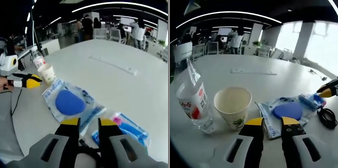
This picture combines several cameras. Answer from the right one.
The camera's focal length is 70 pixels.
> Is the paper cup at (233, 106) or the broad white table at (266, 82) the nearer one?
the paper cup
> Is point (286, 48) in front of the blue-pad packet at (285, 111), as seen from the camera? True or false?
false
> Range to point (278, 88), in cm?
33.2 cm
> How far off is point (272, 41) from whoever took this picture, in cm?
422.7 cm
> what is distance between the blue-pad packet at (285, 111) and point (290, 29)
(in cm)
411.7 cm
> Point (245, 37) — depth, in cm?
464.7 cm
